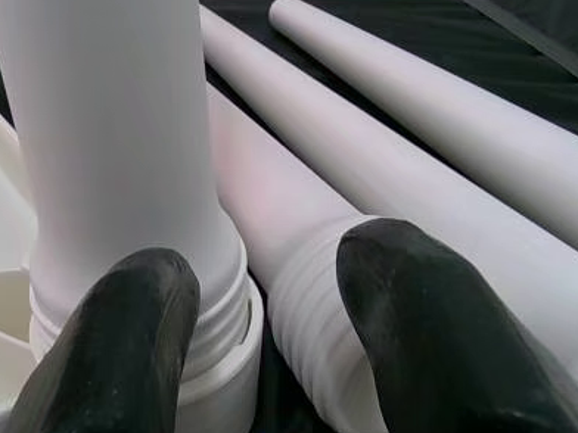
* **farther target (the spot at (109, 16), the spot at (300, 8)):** the spot at (300, 8)
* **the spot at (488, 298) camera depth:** 0.073 meters
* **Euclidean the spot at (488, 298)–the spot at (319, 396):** 0.052 meters
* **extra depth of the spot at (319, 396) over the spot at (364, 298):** 0.029 meters
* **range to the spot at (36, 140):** 0.088 meters
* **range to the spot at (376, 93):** 0.286 meters
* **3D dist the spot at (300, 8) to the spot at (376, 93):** 0.127 meters
